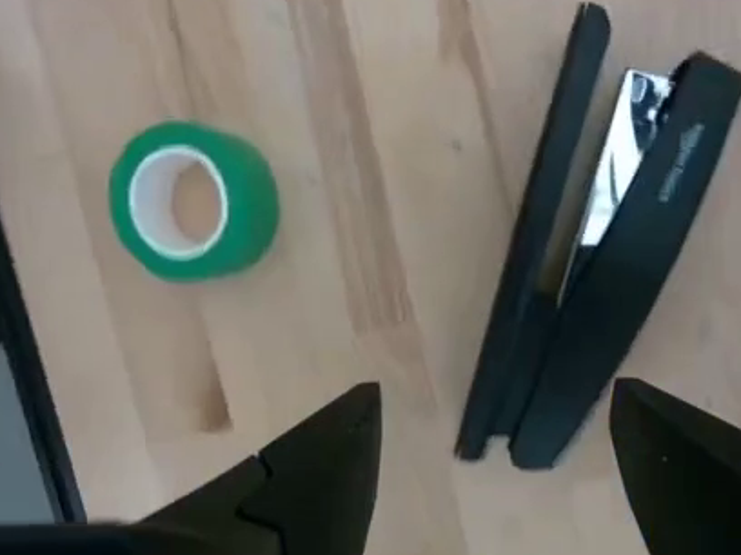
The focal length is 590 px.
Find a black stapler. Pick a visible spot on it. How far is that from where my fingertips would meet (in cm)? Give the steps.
Where the fingertips would meet: pixel (494, 402), depth: about 10.9 cm
Black stapler: pixel (563, 329), depth: about 19.6 cm
Forward = object depth - fingertip depth = 19.6 - 10.9 = 8.7 cm
Right of the fingertips: about 3.2 cm
Down from the fingertips: about -1.0 cm
Distance = sqrt(forward^2 + right^2 + down^2) = sqrt(8.7^2 + 3.2^2 + (-1.0)^2) = 9.3 cm
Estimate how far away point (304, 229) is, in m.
0.25
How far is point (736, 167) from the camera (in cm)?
21.0
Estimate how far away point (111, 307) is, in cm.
27.0
